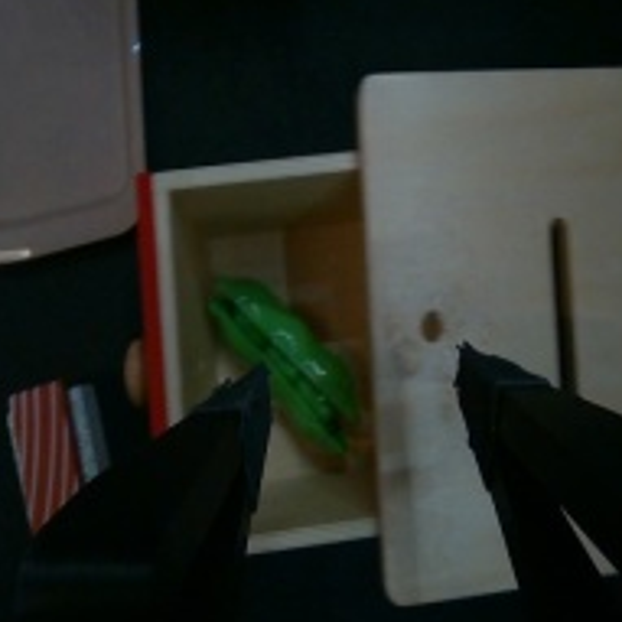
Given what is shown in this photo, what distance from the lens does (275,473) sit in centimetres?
28.1

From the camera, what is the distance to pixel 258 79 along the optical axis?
305mm

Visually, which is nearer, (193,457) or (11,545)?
(193,457)

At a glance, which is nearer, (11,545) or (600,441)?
(600,441)

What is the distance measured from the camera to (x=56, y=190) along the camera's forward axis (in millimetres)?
289

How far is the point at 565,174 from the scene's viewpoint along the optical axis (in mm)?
200

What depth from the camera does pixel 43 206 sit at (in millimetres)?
288

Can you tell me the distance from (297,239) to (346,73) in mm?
84

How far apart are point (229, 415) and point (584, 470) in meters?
0.070

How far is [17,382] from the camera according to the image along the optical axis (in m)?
0.281

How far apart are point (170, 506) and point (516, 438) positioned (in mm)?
70

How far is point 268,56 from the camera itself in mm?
306

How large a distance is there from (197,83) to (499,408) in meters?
0.247

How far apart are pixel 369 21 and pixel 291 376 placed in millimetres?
172

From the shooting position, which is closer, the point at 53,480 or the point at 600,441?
the point at 600,441

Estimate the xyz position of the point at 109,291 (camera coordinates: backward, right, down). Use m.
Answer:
(-0.289, -0.111, -0.008)

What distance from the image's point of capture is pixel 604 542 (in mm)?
76

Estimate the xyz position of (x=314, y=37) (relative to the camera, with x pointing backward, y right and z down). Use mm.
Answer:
(-309, 2, -123)

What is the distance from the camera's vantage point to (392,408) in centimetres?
19.4

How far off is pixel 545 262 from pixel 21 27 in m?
0.297

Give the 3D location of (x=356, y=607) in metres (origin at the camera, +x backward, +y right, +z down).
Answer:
(-0.279, 0.025, 0.123)
